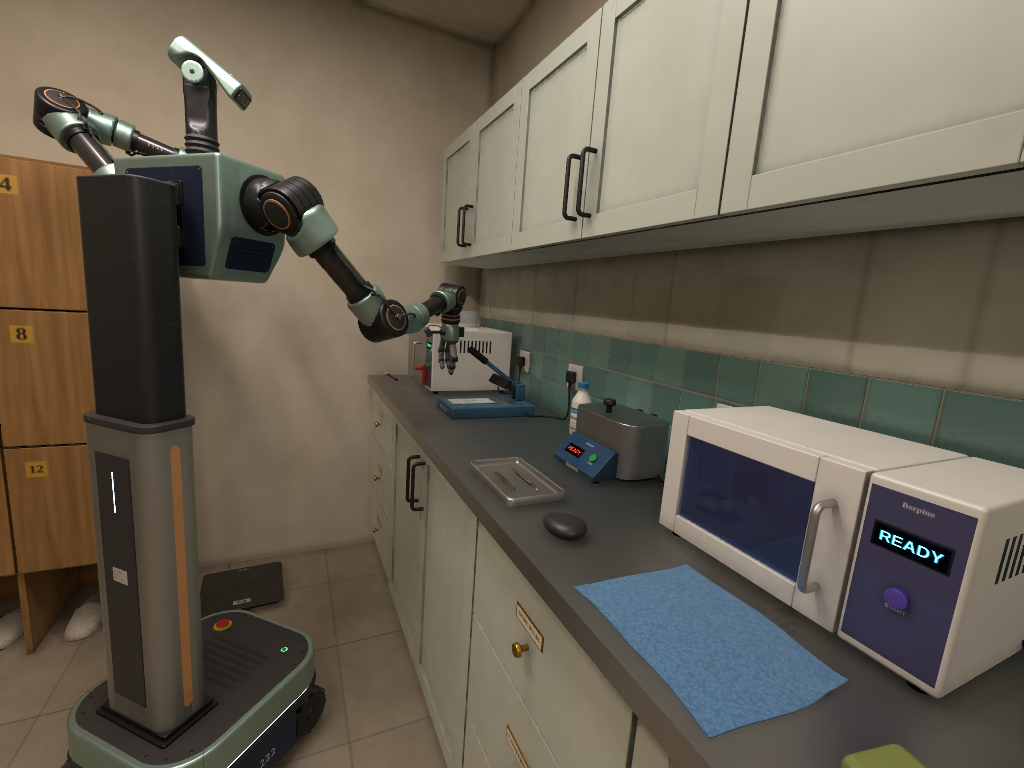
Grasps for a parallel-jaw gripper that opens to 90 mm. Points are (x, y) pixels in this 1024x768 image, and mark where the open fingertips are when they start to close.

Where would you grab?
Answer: [[537, 527], [590, 535]]

